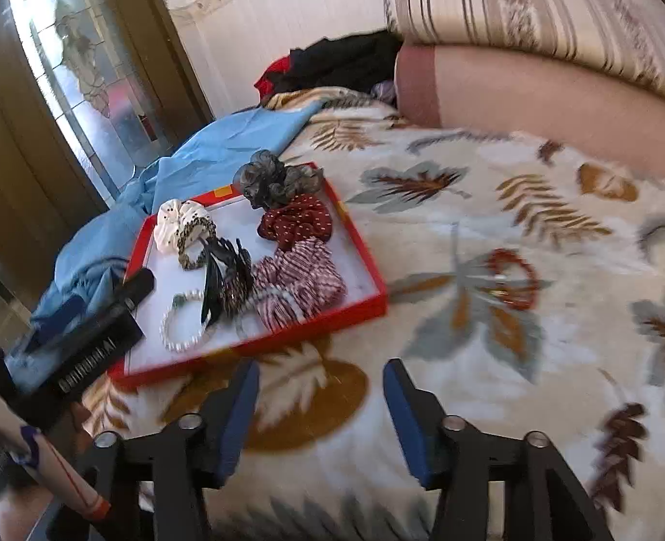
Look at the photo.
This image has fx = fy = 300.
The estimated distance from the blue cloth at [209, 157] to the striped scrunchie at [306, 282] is 50.6 centimeters.
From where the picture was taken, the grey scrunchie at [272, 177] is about 34.5 centimeters away.
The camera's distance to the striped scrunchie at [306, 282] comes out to 24.0 centimeters.
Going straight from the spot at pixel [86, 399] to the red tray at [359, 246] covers 35.6 centimeters.
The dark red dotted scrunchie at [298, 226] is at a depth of 28.7 centimeters.
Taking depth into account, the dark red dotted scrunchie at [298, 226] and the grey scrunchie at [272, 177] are 10.0 centimeters apart.
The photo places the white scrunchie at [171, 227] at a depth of 33.2 centimeters.
